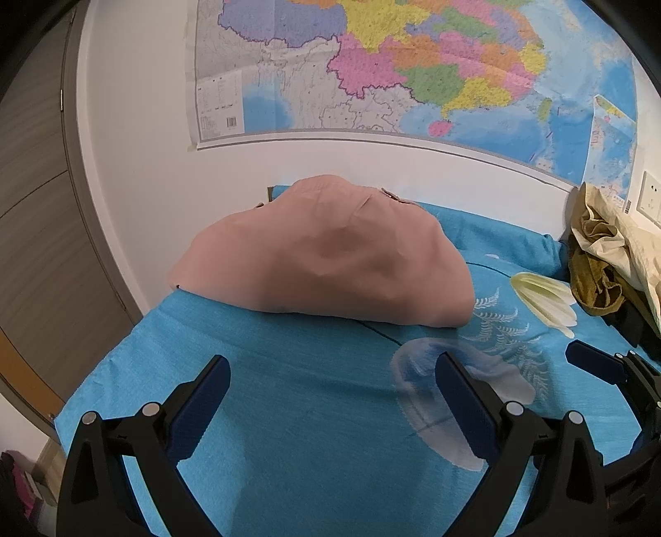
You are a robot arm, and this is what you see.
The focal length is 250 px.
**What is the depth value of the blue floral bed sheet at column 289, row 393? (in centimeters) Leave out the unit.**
18.3

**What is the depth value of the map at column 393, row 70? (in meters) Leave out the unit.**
0.272

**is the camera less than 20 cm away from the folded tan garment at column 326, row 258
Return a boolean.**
False

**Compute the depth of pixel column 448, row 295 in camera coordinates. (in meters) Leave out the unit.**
0.221

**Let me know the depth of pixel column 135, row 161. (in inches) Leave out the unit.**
21.2

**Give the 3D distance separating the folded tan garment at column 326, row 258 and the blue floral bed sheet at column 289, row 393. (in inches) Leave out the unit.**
5.1

